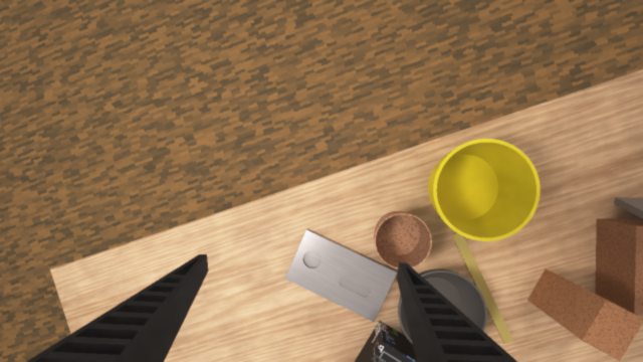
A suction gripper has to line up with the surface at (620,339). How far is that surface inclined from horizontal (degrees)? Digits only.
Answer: 0
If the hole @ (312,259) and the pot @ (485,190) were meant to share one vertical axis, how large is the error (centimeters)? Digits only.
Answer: 24
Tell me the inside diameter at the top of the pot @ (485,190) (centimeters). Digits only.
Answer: 11
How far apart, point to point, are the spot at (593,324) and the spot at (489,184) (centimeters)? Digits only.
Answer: 20
